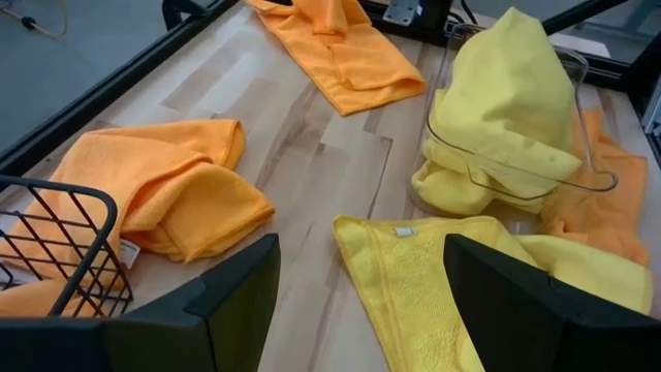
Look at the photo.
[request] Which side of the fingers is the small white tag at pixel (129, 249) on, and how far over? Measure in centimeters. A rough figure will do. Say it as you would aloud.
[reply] Left eighteen centimetres.
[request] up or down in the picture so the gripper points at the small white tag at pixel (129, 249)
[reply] Down.
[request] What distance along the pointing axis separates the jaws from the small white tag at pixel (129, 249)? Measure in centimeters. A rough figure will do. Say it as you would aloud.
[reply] Fifteen centimetres.
